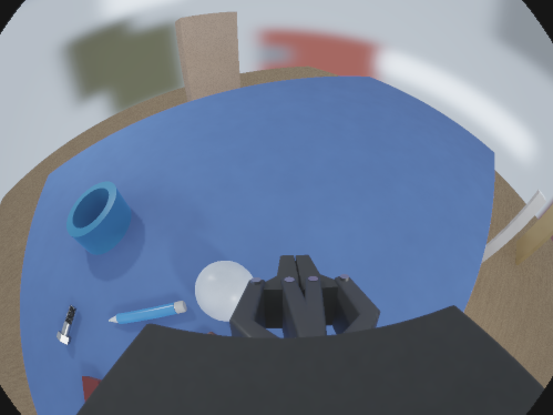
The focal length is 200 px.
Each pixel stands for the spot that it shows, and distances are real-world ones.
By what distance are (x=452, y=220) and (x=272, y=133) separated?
39.1 cm

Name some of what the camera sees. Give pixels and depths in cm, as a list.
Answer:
- marker [150,313]: 16.1 cm
- ball [221,289]: 14.5 cm

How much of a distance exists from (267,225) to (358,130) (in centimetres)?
34.3

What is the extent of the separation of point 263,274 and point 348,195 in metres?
0.172

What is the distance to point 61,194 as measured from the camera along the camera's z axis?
0.285m

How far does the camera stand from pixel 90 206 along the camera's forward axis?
0.756 ft

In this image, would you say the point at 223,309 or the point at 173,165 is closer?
the point at 223,309

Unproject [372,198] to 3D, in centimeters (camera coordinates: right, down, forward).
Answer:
(15.0, -1.5, 28.9)

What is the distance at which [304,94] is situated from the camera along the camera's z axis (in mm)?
578

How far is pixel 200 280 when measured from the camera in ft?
0.506

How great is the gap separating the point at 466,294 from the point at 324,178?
29.2 centimetres

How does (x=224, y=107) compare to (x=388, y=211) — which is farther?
(x=224, y=107)

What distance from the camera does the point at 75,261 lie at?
194 millimetres

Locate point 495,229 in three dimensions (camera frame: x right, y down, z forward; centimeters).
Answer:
(241.6, 22.6, 126.4)

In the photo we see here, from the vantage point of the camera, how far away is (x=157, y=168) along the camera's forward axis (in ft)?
1.076

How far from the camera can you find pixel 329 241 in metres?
0.240

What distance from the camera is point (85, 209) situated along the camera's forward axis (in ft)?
0.729

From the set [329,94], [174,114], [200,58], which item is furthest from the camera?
[200,58]
